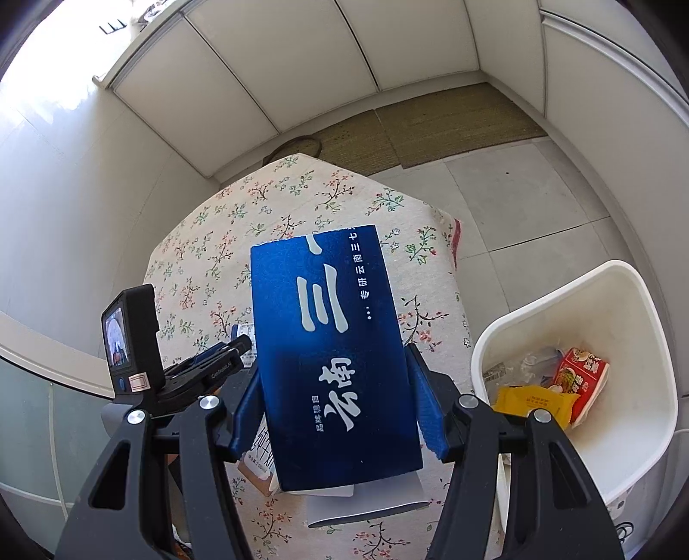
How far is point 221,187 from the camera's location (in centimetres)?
106.9

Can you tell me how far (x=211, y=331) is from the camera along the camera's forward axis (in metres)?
0.34

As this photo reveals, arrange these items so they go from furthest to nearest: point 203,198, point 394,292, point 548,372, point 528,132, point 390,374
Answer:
point 203,198
point 528,132
point 548,372
point 394,292
point 390,374

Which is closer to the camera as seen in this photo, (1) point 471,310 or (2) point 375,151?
(1) point 471,310

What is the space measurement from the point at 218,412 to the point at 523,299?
1.713 feet

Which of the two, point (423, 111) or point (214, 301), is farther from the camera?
point (423, 111)

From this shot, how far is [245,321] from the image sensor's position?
1.039ft

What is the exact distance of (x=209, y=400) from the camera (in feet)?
0.25

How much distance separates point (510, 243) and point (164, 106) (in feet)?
3.78

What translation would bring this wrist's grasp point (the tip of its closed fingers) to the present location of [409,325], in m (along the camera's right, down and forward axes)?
(0.062, 0.000, 0.103)

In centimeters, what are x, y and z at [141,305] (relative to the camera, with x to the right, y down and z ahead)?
(-14.5, 1.5, 15.5)

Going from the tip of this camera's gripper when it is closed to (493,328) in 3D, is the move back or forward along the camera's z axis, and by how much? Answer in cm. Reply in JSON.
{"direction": "forward", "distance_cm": 6.6}

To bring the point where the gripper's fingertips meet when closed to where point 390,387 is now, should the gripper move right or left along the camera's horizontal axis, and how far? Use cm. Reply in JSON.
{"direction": "right", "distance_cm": 1.8}

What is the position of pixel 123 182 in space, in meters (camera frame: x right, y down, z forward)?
(-0.699, -0.334, 0.599)

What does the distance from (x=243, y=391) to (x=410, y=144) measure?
2.624 feet

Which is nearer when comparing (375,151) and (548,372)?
(548,372)

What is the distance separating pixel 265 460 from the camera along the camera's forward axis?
0.20m

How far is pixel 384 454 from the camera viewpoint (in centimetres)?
8.4

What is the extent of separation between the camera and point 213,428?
2.63 inches

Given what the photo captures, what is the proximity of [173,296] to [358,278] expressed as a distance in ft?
1.41

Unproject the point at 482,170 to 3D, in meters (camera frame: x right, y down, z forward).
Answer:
(0.362, -0.292, 0.560)

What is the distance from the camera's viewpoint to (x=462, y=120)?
650 millimetres

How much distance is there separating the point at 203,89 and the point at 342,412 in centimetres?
101.2

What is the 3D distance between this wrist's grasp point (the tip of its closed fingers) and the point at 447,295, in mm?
145

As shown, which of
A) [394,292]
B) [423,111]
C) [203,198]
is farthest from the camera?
[203,198]

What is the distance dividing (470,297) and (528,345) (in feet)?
0.57

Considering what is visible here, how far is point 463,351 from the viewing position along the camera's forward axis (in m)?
0.20
